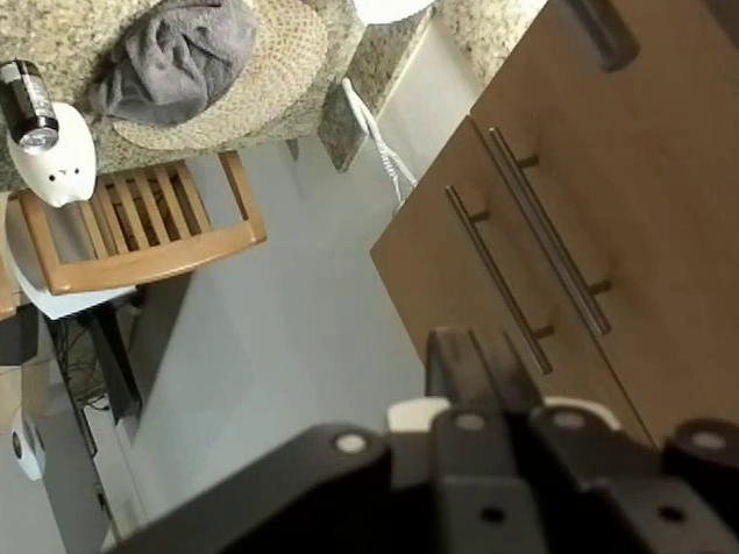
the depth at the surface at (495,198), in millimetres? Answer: I'd estimate 806 mm.
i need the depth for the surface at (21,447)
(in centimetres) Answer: Looks like 363.4 cm.
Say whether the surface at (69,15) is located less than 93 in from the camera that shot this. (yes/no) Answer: yes
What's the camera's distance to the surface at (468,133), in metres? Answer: Close to 0.820 m.
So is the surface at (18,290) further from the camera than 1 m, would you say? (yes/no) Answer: yes
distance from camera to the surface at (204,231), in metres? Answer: Estimated at 1.787 m.
